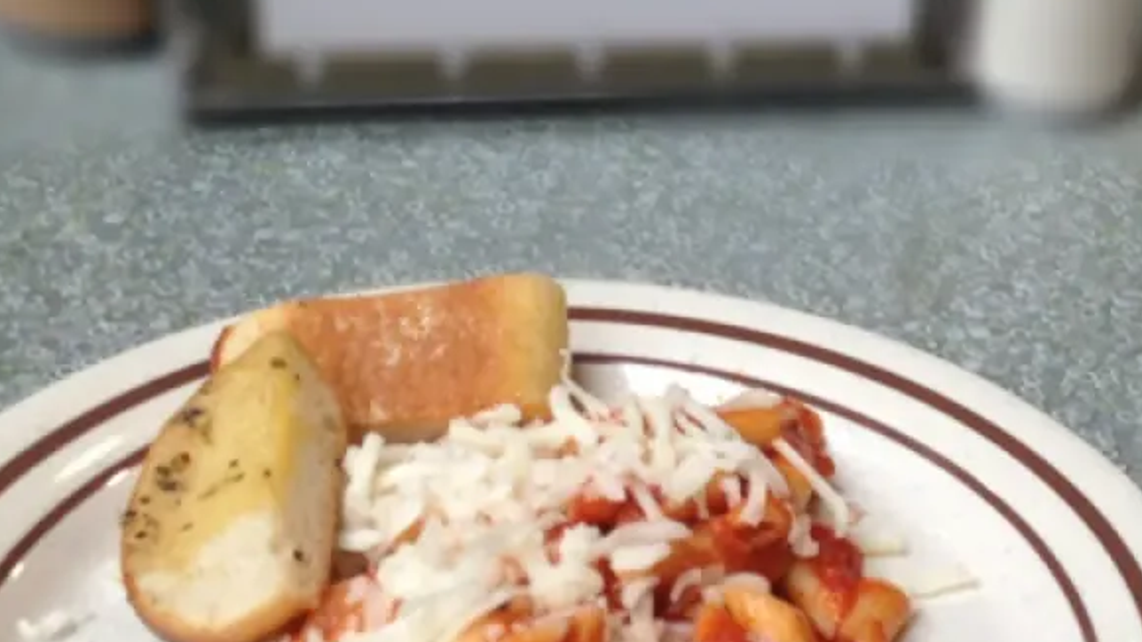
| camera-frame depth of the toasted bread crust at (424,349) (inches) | 27 |
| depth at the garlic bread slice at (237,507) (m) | 0.64 |
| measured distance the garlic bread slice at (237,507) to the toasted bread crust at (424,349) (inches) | 3 |
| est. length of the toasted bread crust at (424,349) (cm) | 8 |
